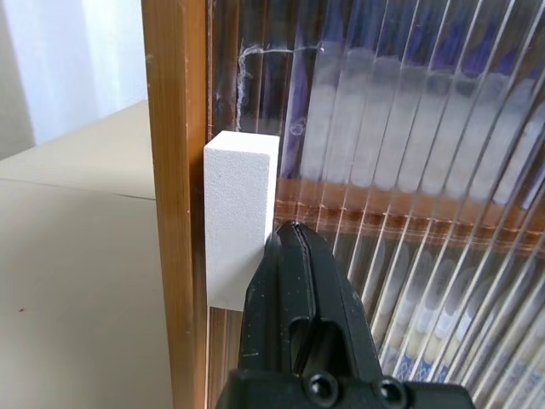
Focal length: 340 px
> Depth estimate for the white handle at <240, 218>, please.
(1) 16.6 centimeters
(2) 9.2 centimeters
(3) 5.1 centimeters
2
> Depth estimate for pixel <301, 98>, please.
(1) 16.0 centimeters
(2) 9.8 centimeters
2
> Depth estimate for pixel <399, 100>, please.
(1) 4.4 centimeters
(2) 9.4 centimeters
2
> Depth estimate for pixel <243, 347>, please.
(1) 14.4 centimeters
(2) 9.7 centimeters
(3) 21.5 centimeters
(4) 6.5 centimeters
4
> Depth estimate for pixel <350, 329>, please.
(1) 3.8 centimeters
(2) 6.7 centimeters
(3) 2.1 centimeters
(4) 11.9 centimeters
2
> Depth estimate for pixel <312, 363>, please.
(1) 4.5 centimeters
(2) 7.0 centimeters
2
